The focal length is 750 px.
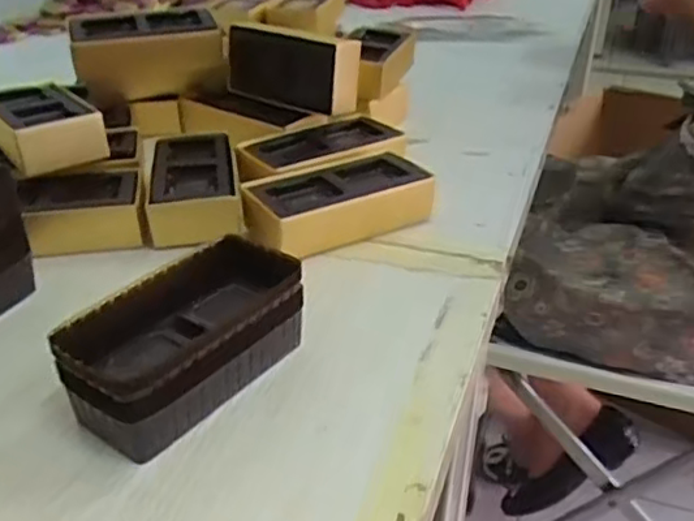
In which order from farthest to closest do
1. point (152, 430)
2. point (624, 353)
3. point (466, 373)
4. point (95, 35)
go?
point (624, 353) > point (95, 35) > point (466, 373) > point (152, 430)

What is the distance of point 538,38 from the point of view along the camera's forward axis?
0.896 metres

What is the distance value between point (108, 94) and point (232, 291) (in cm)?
30.4

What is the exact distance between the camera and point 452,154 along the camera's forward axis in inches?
23.90

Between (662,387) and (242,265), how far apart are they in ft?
1.996

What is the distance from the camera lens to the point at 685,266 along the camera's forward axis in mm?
796

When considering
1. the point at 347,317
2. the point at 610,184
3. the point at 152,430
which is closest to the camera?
the point at 152,430

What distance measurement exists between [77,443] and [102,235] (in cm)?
17.1

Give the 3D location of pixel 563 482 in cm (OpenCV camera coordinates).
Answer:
(31.0, 31.9, 107.9)

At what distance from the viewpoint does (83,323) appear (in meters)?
0.335

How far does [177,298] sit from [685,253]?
624 mm

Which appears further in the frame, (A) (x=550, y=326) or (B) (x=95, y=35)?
(A) (x=550, y=326)

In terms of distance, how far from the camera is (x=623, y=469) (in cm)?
107.2

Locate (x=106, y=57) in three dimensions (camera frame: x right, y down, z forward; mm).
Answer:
(-187, -157, 579)

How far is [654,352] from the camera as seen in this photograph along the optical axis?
79.9cm

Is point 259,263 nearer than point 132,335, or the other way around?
point 132,335

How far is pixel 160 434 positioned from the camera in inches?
12.73

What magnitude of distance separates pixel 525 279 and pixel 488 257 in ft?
1.260

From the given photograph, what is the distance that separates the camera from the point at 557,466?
107.7 cm

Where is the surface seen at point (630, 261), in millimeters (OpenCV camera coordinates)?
(310, 1, 822)

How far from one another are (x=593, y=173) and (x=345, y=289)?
0.646m

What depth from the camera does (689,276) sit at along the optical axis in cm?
79.1

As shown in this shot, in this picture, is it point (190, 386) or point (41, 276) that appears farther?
point (41, 276)
